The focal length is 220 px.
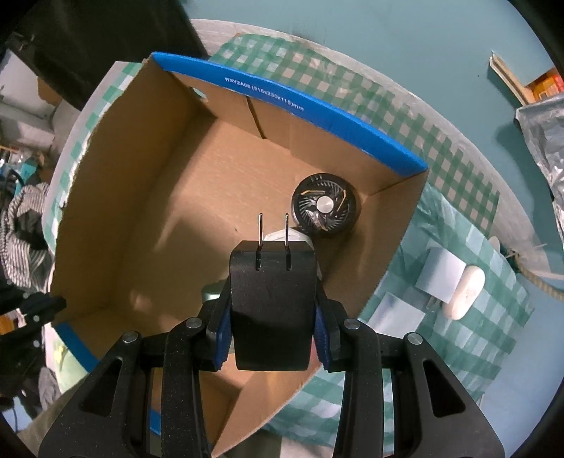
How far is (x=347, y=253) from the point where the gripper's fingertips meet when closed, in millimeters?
79

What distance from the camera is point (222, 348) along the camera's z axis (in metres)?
0.072

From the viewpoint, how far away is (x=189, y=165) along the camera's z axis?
0.225 meters

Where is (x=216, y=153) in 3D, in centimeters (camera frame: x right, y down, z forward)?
(-6.1, -8.1, 22.3)

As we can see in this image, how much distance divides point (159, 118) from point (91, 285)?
0.206 meters

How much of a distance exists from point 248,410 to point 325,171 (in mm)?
241

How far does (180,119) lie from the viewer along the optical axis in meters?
0.205

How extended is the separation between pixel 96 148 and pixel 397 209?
23.1 cm

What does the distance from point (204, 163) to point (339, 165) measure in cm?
14.1

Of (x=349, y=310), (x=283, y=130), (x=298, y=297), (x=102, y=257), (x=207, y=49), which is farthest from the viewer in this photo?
(x=207, y=49)

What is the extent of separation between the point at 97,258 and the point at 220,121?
0.695 feet

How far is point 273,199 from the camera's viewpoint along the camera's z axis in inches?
8.52

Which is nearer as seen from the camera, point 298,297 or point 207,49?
point 298,297

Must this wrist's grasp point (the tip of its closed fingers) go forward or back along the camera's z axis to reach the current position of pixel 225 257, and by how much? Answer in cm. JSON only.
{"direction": "forward", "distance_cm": 9.1}

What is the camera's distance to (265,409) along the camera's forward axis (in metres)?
0.118

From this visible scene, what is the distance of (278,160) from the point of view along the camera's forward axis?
217 millimetres

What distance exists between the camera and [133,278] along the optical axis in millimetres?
231

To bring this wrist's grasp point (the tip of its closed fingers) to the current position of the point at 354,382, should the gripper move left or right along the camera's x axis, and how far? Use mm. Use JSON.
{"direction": "right", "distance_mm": 23}

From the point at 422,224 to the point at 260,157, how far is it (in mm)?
193

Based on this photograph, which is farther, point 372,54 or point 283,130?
point 372,54

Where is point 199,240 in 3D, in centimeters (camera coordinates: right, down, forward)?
(-7.8, 1.3, 22.3)

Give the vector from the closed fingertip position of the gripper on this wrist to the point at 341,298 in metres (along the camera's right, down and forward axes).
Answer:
(0.044, 0.010, 0.005)

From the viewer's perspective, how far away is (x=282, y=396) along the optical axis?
0.113m

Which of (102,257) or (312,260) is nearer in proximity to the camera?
(312,260)

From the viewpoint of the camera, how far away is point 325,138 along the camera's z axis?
13.8cm

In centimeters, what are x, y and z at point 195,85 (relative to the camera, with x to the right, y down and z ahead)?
(-7.0, -12.8, 15.5)

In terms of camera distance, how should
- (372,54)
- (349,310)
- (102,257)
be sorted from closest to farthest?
(349,310) → (102,257) → (372,54)
